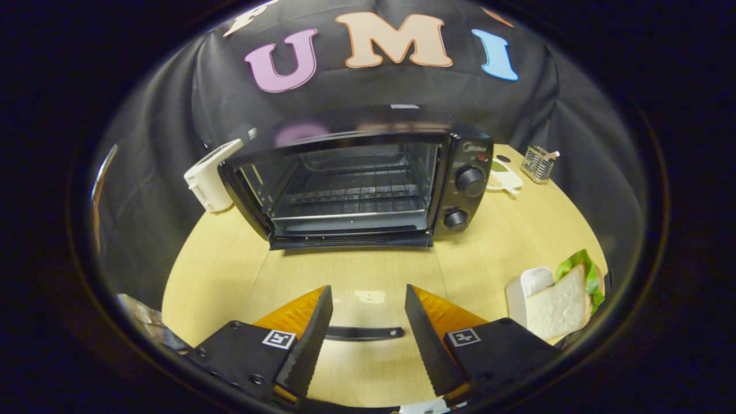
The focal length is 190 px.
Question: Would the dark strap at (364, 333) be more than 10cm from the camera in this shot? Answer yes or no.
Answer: yes

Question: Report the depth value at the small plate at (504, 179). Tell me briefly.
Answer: Its depth is about 40.0cm.

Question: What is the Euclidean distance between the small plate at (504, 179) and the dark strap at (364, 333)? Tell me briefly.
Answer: That's roughly 49.9cm.

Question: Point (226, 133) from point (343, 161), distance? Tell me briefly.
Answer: I'd say 63.2cm.

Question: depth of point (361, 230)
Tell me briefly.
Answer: The camera is 27.9cm from point (361, 230).

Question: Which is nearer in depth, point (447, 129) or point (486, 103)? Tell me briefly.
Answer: Closer: point (447, 129)

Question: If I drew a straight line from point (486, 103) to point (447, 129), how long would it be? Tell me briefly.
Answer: Straight line: 57.4cm.

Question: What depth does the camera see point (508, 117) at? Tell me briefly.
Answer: I'd estimate 49.6cm.

